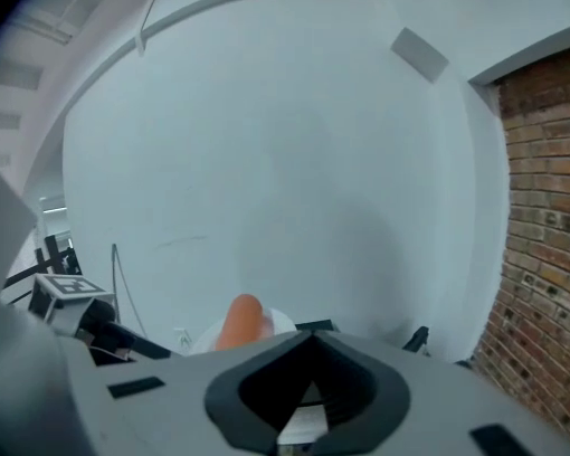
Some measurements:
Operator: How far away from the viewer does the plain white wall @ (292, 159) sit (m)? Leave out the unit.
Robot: 0.570
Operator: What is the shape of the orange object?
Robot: Elongated with a rounded end.
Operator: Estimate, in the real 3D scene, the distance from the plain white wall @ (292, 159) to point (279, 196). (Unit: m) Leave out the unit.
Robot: 0.134
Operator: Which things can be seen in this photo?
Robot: The view includes a large white wall, a section of brick wall, an orange object by a round white item, a black and grey gripper, and a device bearing a black and white square marker.
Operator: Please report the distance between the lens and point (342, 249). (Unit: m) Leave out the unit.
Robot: 0.594
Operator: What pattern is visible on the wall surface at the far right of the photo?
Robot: The surface shows rows of bricks separated by lighter mortar lines.
